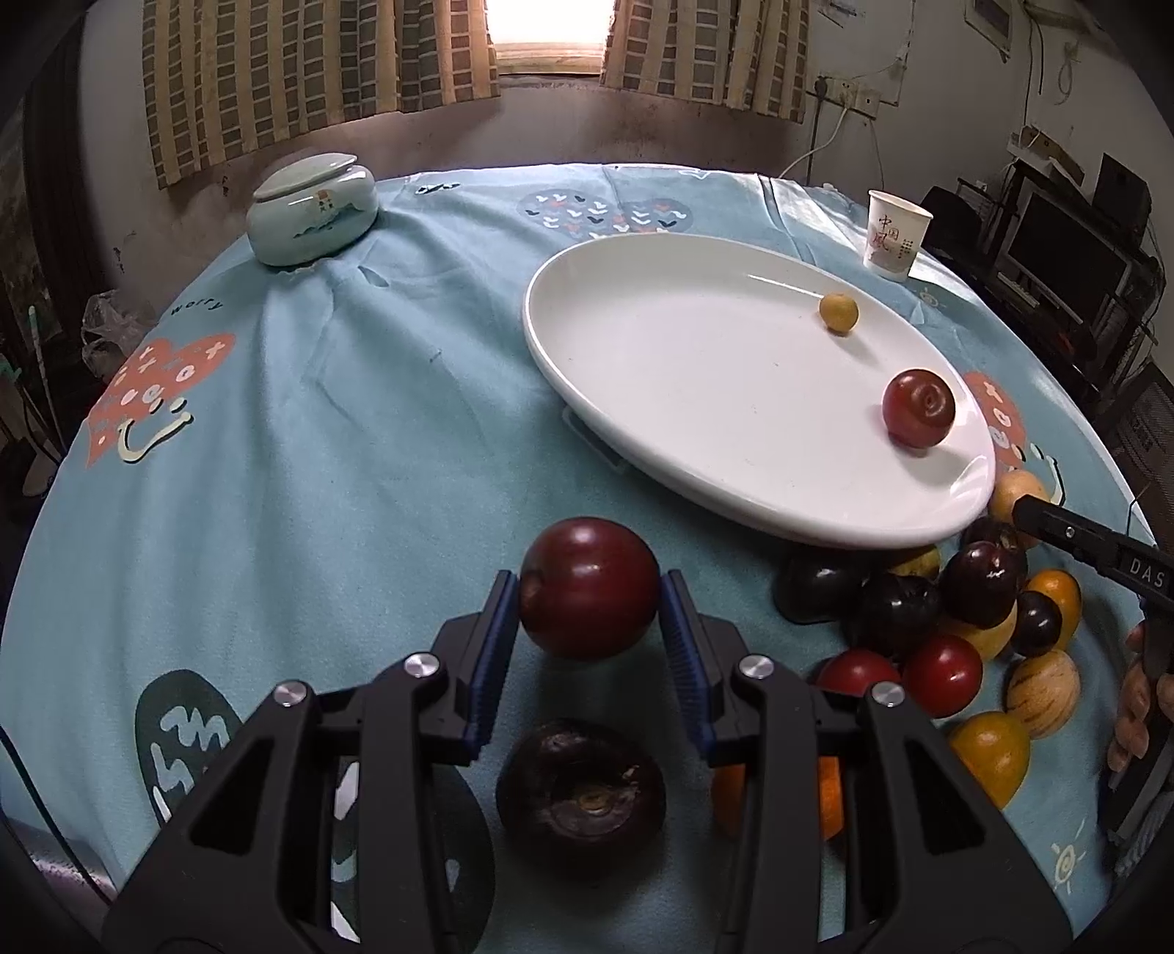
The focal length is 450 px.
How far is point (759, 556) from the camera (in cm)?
15.9
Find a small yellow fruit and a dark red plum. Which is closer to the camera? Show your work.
Small yellow fruit: pixel (839, 312), depth: about 25.1 cm
Dark red plum: pixel (589, 588), depth: about 10.6 cm
Comparison: 10.6 < 25.1
Closer: dark red plum
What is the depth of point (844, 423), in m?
0.203
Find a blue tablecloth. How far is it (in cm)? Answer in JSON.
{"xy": [331, 441], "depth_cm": 18.5}
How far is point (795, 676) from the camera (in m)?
0.072
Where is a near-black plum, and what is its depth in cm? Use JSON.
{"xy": [582, 789], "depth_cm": 9.2}
